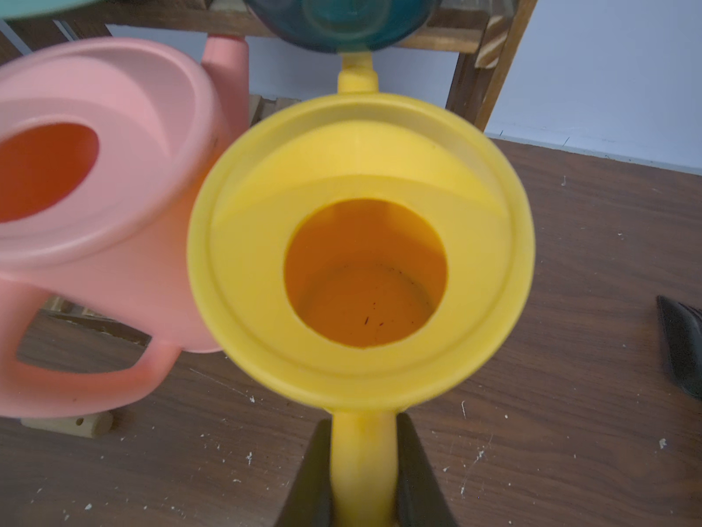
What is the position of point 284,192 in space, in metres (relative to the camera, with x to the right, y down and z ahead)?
(-0.019, -0.019, 0.084)

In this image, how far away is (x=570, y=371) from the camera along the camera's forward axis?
0.314 meters

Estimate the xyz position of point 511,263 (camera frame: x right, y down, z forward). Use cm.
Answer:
(3.9, 0.0, 7.2)

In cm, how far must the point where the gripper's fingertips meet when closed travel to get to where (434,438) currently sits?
24.2

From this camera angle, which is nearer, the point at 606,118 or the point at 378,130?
the point at 378,130

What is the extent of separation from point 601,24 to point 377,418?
1.561 feet

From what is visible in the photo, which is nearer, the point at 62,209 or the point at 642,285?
the point at 62,209

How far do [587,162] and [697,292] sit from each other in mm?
201

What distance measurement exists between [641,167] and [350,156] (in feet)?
1.780

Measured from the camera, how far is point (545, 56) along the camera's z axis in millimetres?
367

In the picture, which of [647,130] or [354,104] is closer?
[354,104]

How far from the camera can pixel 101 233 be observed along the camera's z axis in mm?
83

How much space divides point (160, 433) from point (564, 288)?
1.560 ft

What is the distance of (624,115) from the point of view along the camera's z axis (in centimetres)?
40.3

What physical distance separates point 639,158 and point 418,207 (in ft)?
1.889

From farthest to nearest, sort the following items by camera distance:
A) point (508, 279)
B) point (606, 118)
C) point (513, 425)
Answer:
1. point (606, 118)
2. point (513, 425)
3. point (508, 279)

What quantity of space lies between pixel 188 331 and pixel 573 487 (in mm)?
357

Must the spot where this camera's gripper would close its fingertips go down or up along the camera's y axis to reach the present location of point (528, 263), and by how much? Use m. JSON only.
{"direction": "up", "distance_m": 0.051}

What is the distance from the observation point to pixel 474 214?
0.081 m

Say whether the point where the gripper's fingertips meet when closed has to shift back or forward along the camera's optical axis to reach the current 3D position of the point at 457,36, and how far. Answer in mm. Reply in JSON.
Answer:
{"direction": "forward", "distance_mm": 26}

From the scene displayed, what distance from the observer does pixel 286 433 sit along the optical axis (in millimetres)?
298

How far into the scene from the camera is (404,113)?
8.9 cm

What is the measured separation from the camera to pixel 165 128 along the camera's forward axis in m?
0.094

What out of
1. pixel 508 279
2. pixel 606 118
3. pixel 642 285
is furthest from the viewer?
pixel 606 118

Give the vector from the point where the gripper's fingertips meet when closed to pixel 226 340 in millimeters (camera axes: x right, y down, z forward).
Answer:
(-28, -36, -33)

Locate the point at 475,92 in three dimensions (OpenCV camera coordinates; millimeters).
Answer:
(59, -76, 140)

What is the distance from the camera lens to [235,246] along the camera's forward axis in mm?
74
